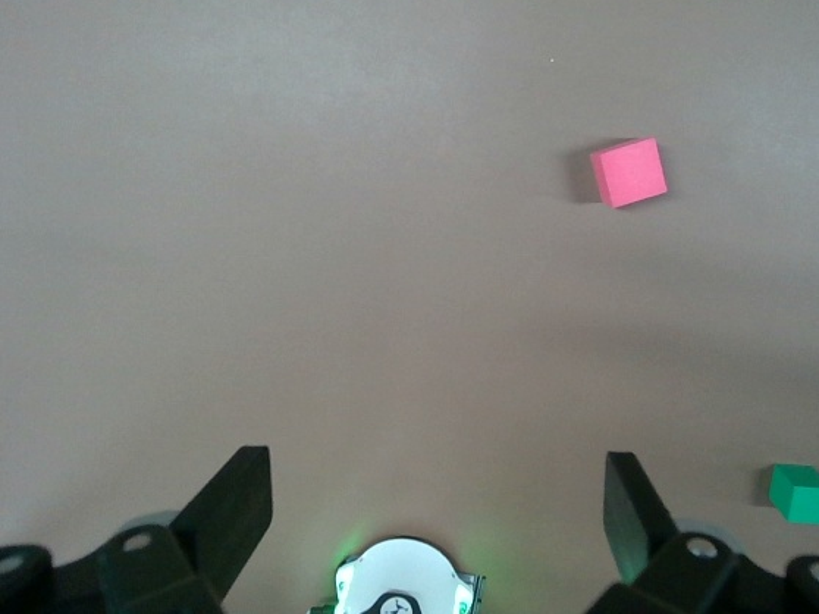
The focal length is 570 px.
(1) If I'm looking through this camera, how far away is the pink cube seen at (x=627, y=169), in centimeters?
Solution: 60.3
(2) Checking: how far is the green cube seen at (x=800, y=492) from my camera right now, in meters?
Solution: 0.680
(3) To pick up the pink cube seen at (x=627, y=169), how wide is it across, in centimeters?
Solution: 6.7
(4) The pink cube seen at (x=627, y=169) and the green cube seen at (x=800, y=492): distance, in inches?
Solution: 17.6
